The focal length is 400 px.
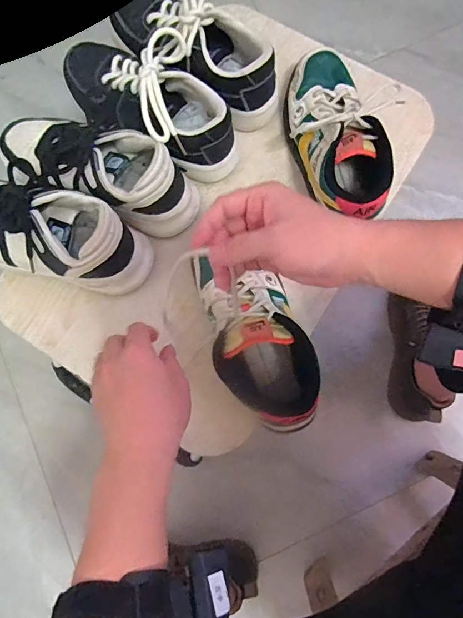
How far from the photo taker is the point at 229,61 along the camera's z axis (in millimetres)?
585

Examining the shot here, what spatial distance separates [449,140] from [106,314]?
84.7 cm

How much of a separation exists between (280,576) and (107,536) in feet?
1.860

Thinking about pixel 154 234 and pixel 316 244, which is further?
pixel 154 234

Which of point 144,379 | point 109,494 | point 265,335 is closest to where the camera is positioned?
point 109,494

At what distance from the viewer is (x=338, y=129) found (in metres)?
0.475

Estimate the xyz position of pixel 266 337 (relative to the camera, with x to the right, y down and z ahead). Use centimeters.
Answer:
(3.7, 3.0, 42.5)

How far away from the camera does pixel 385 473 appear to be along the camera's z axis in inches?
29.57

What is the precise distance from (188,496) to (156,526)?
0.491m

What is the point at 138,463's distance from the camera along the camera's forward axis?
290 mm

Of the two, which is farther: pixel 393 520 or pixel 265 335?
pixel 393 520

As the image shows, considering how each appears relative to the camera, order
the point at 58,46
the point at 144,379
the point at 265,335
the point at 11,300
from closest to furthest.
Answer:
the point at 144,379, the point at 265,335, the point at 11,300, the point at 58,46

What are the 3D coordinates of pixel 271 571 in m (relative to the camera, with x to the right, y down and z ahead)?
(0.070, 0.464, 0.712)

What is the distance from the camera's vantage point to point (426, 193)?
0.872m

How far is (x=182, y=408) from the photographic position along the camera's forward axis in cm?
33.8

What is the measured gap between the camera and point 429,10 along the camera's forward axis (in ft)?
3.243

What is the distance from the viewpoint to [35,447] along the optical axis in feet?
2.509

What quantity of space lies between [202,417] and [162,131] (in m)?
0.358

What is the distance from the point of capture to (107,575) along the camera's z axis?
0.253 m

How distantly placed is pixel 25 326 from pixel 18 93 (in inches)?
27.64

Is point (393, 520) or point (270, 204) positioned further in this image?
point (393, 520)

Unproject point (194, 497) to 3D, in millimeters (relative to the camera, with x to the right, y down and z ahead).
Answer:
(-68, 345, 734)

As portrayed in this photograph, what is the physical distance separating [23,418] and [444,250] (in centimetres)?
78.7
